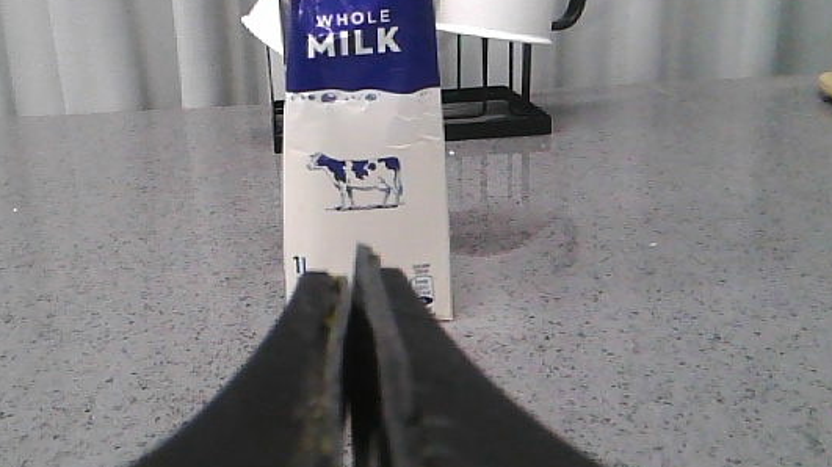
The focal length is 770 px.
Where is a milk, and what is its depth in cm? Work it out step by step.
Position in the image: (361, 85)
Edges: (285, 88), (438, 83)
Size in pixels = √((438 − 285)² + (88 − 83)²) = 153 px
Physical size ≈ 6.2 cm
Depth = focal length × physical size ÷ size in pixels = 770 × 6.2 ÷ 153 = 31.2 cm
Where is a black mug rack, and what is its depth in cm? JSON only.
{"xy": [506, 107], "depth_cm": 70.4}
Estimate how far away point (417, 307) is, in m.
0.100
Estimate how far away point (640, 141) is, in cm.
60.6
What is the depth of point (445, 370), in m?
0.081
